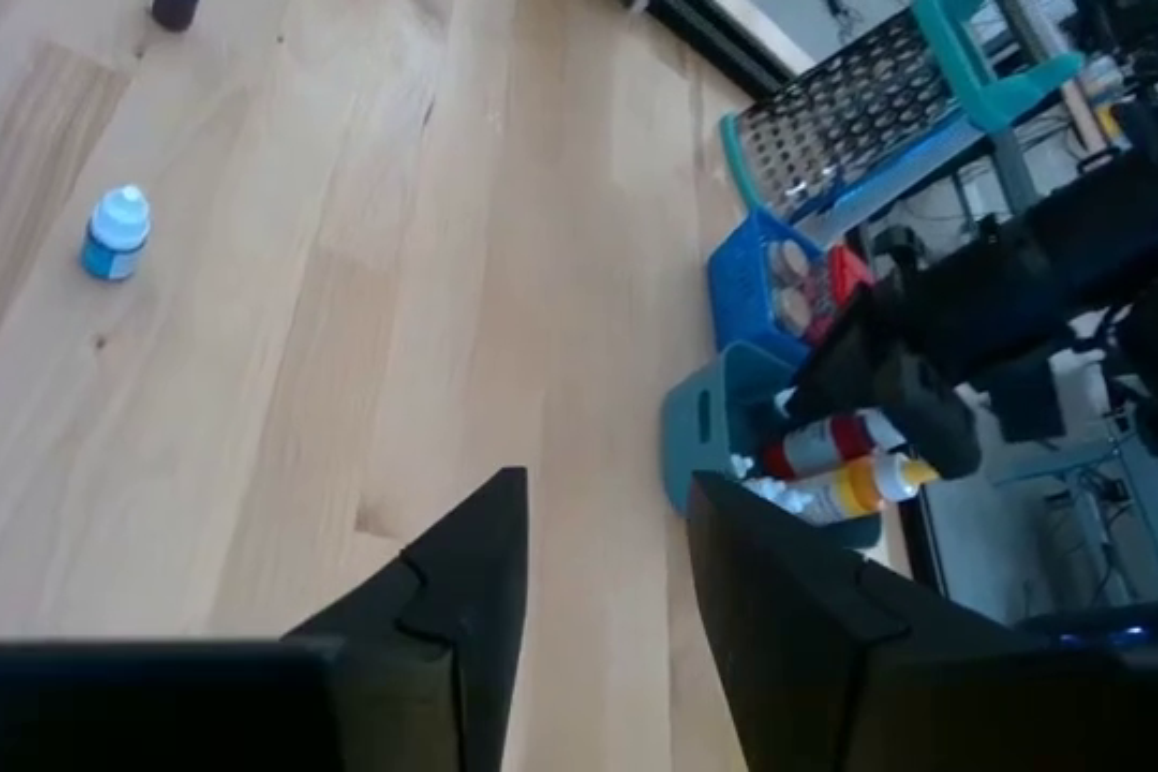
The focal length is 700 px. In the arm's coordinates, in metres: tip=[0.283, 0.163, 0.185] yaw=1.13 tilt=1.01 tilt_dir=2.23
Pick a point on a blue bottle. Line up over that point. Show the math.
Blue bottle: pixel (121, 217)
Spot straight below the gripper: (256, 646)
Error right in the image ≈ -0.084 m
Error up in the image ≈ 0.131 m
Image right, in the arm's axes = (cos(yaw), sin(yaw)) = (cos(1.13), sin(1.13)) = (0.427, 0.904)
Image up, in the arm's axes = (-sin(yaw), cos(yaw)) = (-0.904, 0.427)
Move = error right · image right + error up · image up = -0.084 · (0.427, 0.904) + 0.131 · (-0.904, 0.427) = (-0.154, -0.020) m
Goal = tip + move = (0.283, 0.163) + (-0.154, -0.020) = (0.129, 0.143) m
Distance to move = √((-0.154)² + (-0.020)²) = 0.155 m
Lined up already (within 0.02 m)? 0.155 ≥ 0.02, so no
